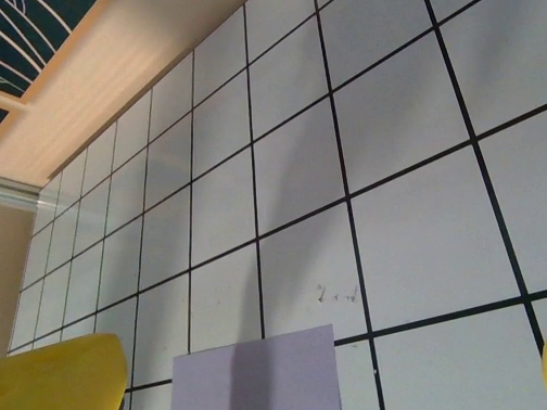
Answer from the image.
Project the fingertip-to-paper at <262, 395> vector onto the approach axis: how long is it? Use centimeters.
Approx. 15.3 cm
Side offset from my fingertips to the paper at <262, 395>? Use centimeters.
4.7 cm to the left
